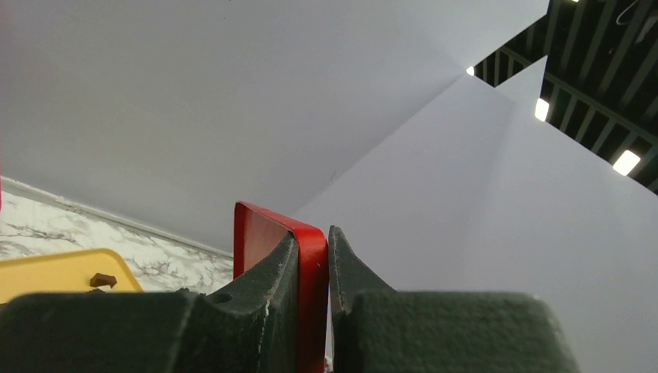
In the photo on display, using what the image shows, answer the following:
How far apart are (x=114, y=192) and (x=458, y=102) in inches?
36.11

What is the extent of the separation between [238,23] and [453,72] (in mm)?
633

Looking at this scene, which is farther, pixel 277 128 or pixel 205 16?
pixel 277 128

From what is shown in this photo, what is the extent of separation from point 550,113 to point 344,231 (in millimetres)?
2220

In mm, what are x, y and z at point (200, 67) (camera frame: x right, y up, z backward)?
(-240, 224, -609)

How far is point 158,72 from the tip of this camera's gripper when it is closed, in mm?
571

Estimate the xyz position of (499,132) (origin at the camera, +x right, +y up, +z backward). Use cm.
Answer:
(45.3, 15.7, -90.5)

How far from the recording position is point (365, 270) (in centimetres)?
9.4

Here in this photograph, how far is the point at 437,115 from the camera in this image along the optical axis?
0.999 m

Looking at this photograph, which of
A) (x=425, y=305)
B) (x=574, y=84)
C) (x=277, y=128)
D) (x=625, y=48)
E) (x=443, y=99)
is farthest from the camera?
(x=574, y=84)

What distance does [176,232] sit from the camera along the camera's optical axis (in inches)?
34.80

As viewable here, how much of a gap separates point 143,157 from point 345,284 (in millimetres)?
724

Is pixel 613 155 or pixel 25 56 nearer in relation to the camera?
pixel 25 56

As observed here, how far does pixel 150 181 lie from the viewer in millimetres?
734

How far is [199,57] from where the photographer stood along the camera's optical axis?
596 mm

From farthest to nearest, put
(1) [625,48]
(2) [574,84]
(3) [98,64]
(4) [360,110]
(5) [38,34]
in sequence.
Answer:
(2) [574,84] → (1) [625,48] → (4) [360,110] → (3) [98,64] → (5) [38,34]

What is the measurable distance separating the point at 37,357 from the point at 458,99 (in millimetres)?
1076

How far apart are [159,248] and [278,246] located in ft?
2.586

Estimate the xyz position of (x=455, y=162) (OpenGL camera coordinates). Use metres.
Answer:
(0.342, 0.077, -0.932)

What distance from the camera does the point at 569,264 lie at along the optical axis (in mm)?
744

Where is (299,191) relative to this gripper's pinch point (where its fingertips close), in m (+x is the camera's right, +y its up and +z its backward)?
(-0.091, 0.016, -0.878)

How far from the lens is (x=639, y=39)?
1.823m

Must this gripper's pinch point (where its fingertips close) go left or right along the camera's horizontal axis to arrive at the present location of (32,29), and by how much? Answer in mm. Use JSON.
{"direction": "left", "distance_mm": 408}

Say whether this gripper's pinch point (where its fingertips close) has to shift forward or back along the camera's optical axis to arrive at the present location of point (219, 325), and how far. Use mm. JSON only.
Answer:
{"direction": "back", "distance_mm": 106}

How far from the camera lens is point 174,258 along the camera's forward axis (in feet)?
2.671

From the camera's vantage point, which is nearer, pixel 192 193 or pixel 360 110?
pixel 192 193

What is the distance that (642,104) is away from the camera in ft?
6.617
